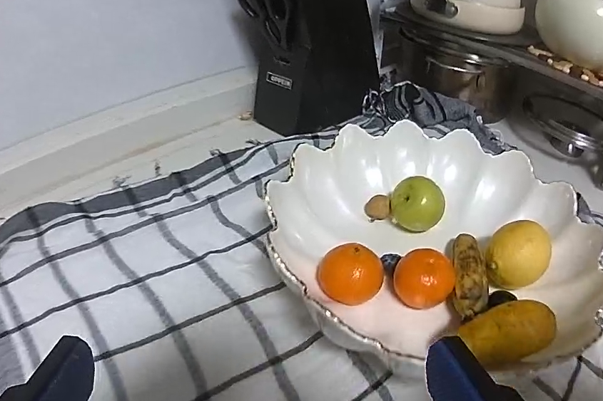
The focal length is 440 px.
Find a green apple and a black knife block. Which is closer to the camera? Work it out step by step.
Green apple: at (417, 202), depth ≈ 35.6 cm
Black knife block: at (315, 40), depth ≈ 45.7 cm
Compare the depths: 35.6 < 45.7
Answer: green apple
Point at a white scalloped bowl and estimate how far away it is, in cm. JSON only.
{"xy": [536, 191], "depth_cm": 35.6}
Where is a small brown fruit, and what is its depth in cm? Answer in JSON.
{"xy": [377, 206], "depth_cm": 38.7}
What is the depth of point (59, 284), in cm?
35.0
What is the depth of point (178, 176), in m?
0.459
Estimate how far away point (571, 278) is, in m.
0.292
